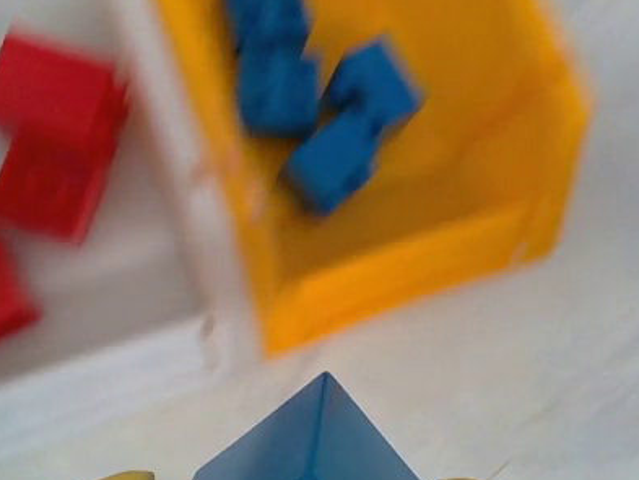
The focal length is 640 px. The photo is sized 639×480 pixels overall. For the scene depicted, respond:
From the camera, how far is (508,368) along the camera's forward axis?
10.46 inches

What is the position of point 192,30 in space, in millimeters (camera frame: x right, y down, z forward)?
(-37, -60, 185)

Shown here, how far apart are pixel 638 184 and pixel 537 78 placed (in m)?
0.12

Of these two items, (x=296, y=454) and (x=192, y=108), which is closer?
(x=296, y=454)

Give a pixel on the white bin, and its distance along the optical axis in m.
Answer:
[62,399], 0.193 m

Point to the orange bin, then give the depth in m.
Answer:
[434,261], 0.226 m

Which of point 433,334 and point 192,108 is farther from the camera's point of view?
point 433,334

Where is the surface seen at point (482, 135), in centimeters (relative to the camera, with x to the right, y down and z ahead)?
(6.3, -4.0, 25.2)

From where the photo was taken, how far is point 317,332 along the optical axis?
0.22m

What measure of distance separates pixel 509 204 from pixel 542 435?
3.83 inches

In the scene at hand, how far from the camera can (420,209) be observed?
27.1 cm

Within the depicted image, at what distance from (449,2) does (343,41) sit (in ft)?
0.17

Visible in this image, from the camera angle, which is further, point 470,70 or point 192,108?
point 470,70

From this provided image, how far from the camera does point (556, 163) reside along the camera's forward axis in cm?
21.8

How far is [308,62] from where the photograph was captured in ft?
0.83

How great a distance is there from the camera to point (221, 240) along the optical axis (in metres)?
0.18

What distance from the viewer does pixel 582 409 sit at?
0.27 m

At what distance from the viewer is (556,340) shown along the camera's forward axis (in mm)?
273

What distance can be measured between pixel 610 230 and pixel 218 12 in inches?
7.65
